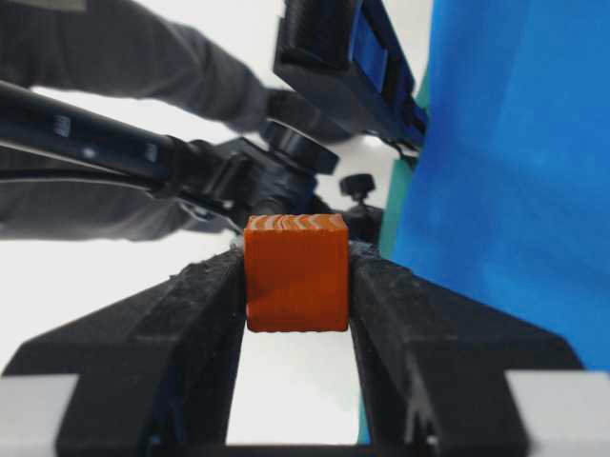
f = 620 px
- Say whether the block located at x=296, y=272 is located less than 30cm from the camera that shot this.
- Yes
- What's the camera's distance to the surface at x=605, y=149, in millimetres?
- Roughly 394mm
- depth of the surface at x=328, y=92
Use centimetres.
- Roughly 23.3cm
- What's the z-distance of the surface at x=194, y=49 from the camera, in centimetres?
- Roughly 107.1cm
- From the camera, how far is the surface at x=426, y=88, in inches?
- Roughly 16.5in
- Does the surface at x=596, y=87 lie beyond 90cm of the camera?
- No
